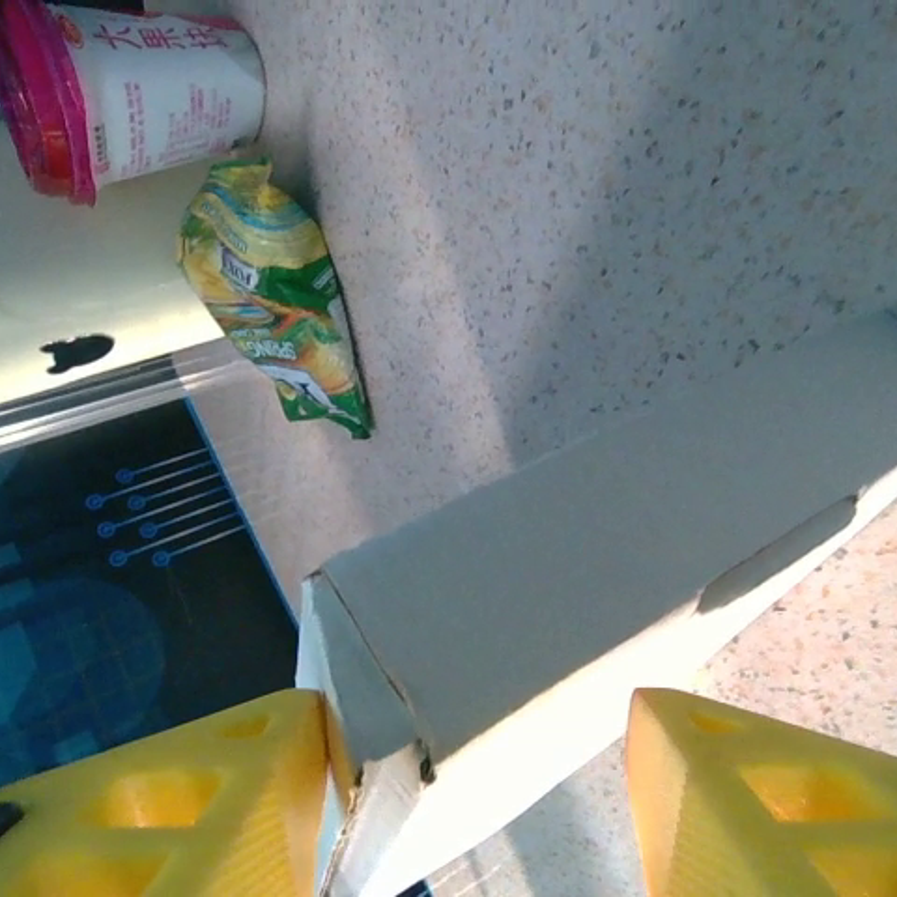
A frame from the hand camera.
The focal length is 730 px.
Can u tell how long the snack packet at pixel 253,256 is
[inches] 5.9 in
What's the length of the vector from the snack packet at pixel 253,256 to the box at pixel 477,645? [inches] 11.7 in
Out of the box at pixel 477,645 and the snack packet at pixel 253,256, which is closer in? The box
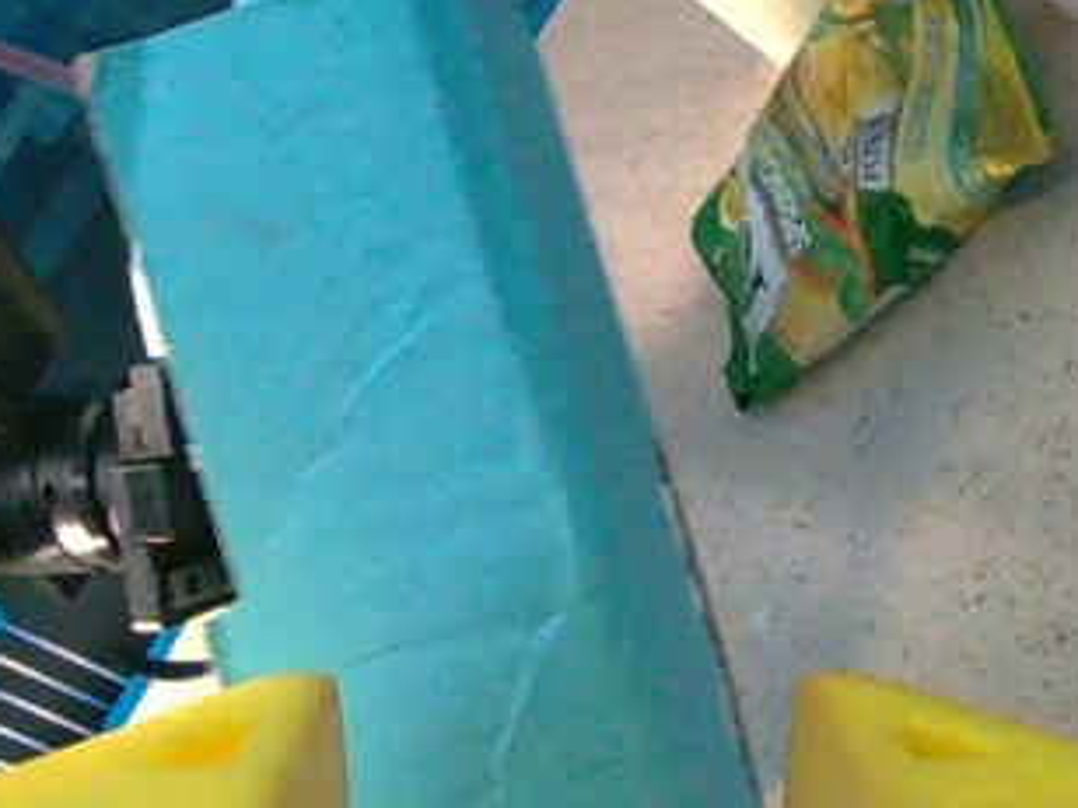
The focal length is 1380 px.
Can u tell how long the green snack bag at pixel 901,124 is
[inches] 5.5 in
